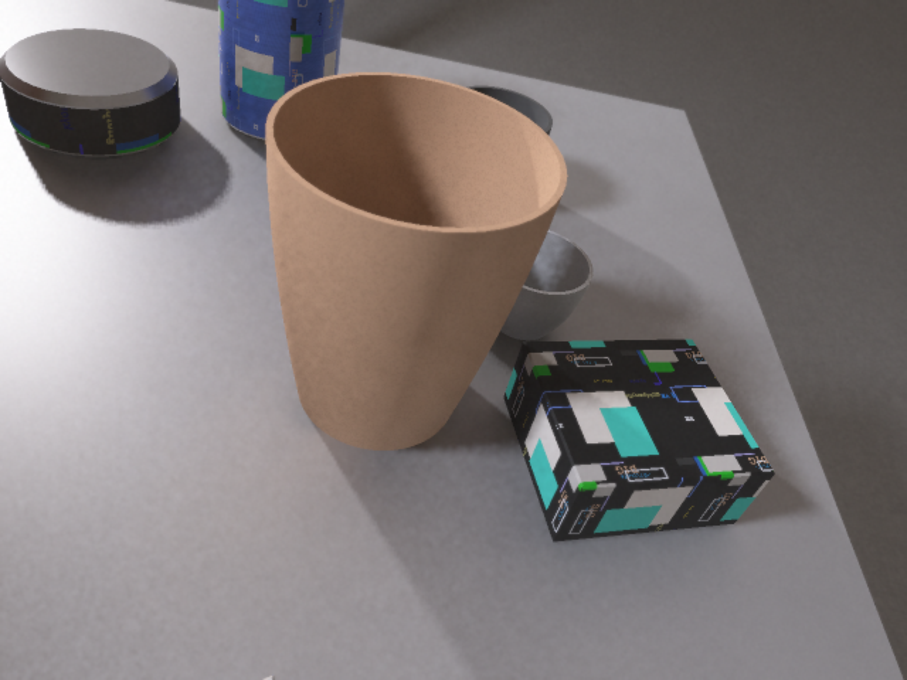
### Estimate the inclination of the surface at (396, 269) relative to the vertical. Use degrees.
3

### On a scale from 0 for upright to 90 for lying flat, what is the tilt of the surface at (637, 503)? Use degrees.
0

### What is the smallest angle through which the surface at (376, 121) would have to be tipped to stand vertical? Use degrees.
4

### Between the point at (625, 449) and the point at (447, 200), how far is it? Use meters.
0.115

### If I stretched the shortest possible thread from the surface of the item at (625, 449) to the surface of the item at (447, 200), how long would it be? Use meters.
0.015

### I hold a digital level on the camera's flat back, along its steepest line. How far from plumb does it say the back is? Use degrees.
42

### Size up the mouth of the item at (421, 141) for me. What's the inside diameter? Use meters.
0.089

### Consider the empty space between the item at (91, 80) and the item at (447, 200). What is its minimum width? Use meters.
0.156

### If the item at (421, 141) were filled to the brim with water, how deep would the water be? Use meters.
0.111

